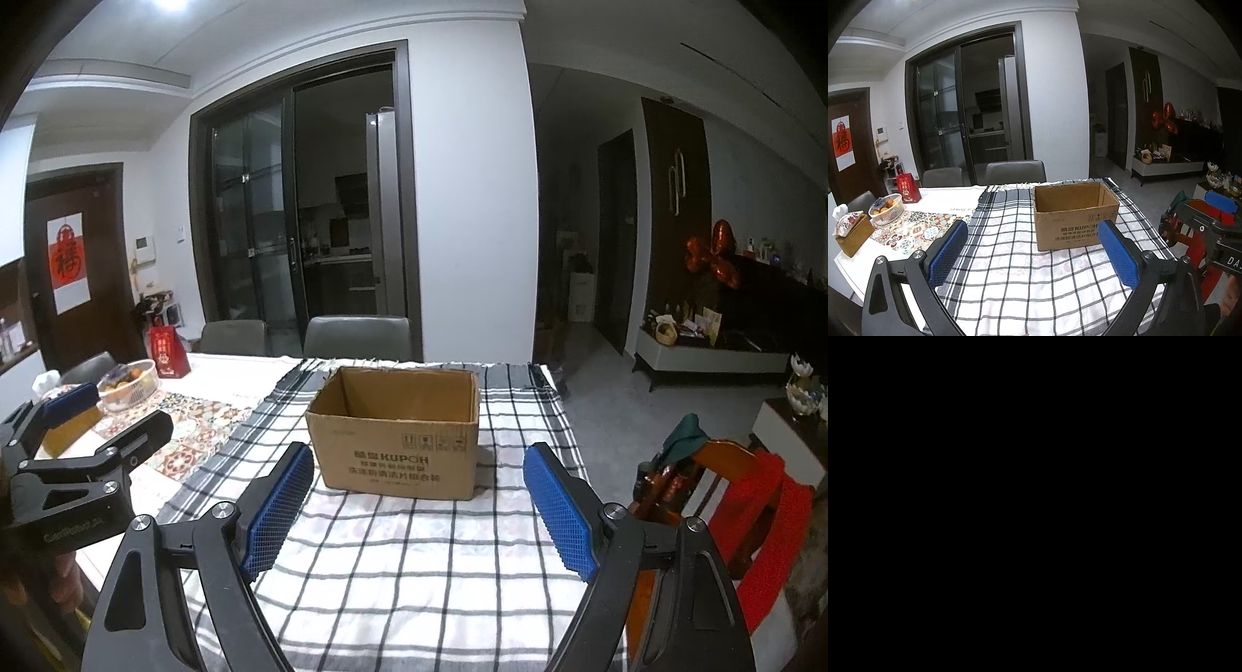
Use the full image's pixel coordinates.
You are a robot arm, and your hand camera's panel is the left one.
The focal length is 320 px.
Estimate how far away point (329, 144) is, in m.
3.14
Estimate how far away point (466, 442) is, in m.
0.38
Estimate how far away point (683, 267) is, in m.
1.80
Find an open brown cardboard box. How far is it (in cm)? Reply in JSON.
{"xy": [399, 439], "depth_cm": 39.6}
